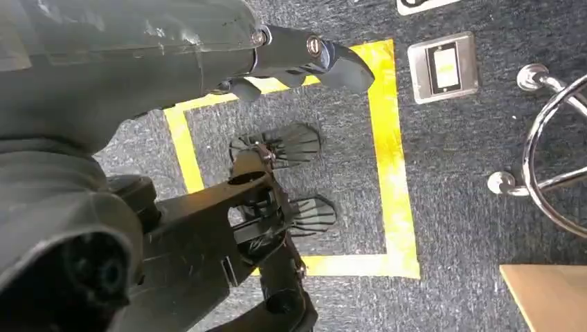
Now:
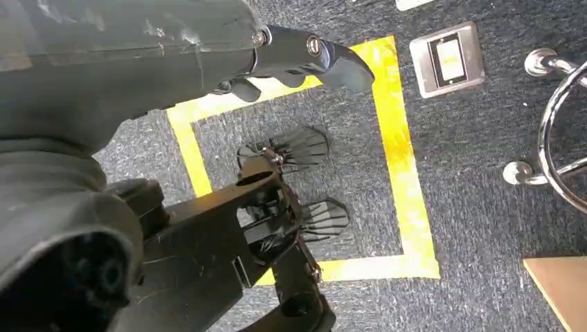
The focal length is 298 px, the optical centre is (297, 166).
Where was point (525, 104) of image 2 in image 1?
[514, 116]
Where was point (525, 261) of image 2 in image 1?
[501, 267]
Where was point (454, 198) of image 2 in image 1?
[439, 203]
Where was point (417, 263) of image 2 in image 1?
[399, 263]
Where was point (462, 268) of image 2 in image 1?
[441, 270]
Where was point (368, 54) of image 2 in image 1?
[366, 56]
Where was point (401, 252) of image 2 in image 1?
[384, 252]
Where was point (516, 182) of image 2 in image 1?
[499, 191]
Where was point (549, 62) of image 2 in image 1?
[540, 78]
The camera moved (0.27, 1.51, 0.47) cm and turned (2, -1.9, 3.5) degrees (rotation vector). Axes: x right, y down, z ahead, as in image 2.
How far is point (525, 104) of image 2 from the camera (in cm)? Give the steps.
Same point in image 1: (514, 116)
Lens distortion: small
Without the rotation = (514, 116) rotated by (-2, 1.9, -3.5) degrees = (525, 112)
Parallax in y = 112 - 104 = 8 px, too small to triangulate
Depth ≈ 53.3 cm
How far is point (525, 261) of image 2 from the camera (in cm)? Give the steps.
Same point in image 1: (501, 267)
Lens distortion: small
Without the rotation = (501, 267) rotated by (-2, 1.9, -3.5) degrees = (525, 268)
Parallax in y = 268 - 261 = 7 px, too small to triangulate
Depth ≈ 60.0 cm
